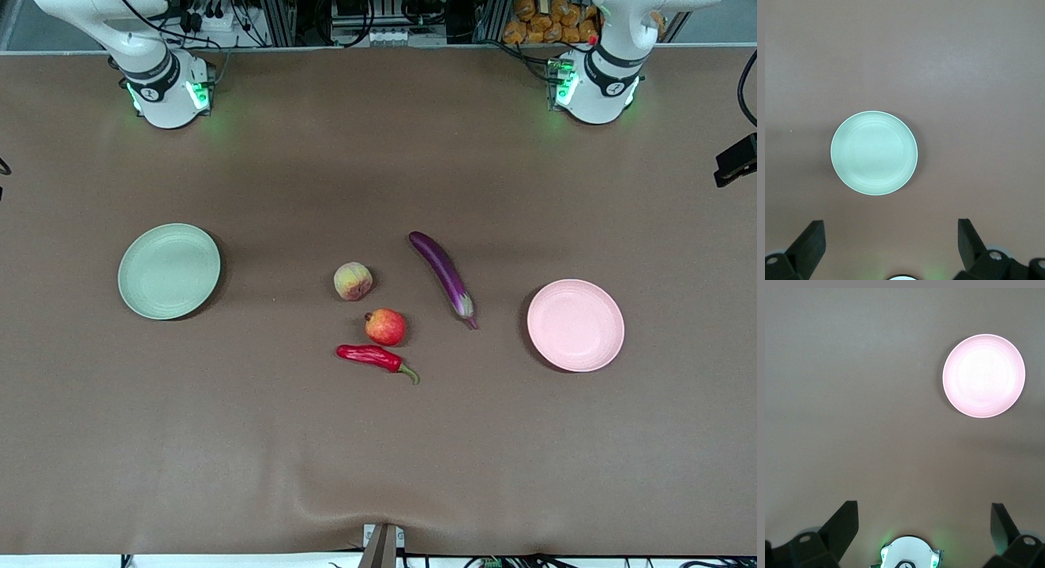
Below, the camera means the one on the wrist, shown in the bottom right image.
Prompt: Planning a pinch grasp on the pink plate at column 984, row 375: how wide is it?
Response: approx. 200 millimetres

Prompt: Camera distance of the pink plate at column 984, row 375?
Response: approx. 564 millimetres

